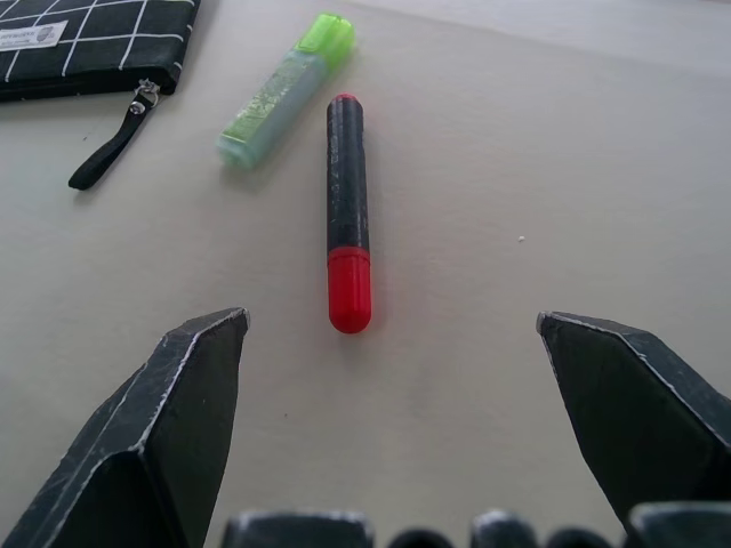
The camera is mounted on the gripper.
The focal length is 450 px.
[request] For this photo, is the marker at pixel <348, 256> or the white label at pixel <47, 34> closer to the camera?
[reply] The marker.
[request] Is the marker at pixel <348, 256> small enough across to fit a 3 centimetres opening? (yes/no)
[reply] Yes.
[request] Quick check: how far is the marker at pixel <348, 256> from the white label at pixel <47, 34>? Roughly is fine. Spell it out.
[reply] Twenty-seven centimetres.
